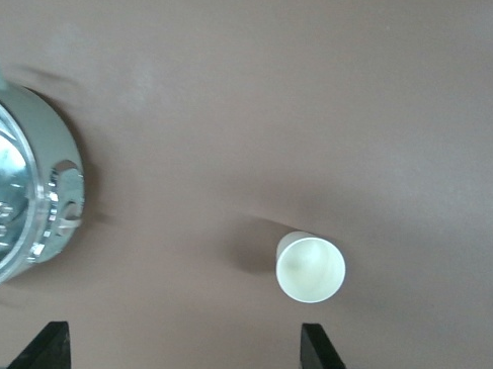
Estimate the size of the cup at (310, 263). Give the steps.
True size ≈ 8.1 cm
Edges: (310, 234), (310, 302)
Size in pixels = 302 - 234 = 68 px
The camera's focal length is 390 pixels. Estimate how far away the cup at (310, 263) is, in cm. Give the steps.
Distance from the camera = focal length · true size / size in pixels = 390 · 8.1 / 68 = 46.5 cm
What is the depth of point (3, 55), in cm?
49.5
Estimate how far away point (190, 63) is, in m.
0.49
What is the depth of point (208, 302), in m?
0.54
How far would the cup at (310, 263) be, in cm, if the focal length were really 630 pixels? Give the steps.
Distance from the camera = focal length · true size / size in pixels = 630 · 8.1 / 68 = 75.0 cm
